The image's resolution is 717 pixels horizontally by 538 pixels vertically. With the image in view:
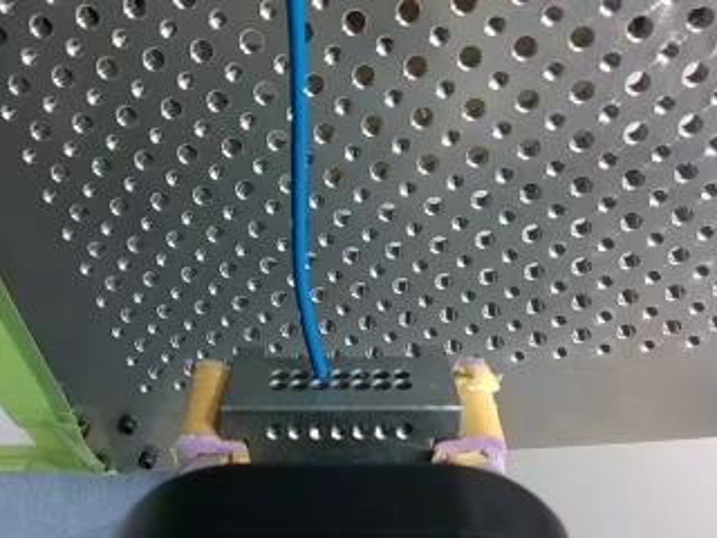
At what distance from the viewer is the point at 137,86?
0.27 metres

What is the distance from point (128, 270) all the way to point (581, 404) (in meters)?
0.24

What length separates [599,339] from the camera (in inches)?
13.01

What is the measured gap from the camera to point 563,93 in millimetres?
263

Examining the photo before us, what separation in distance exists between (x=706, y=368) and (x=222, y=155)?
0.830ft

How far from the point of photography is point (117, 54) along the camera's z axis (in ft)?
0.87

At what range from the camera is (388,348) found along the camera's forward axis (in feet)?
1.11

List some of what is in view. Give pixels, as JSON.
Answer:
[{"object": "grey perforated connector block", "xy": [339, 418]}, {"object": "blue cable", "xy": [301, 169]}]

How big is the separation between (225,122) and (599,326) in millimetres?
197

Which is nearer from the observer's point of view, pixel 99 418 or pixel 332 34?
pixel 332 34

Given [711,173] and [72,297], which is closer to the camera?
[711,173]

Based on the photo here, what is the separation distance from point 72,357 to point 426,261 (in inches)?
7.77

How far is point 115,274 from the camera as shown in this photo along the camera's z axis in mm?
325

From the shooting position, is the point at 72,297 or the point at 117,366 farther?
the point at 117,366

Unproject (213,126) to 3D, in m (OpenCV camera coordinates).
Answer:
(-0.060, -0.059, 0.279)

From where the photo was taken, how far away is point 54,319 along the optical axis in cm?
34.3

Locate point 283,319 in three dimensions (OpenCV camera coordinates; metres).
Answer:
(-0.037, 0.025, 0.333)

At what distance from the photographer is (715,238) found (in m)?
0.30
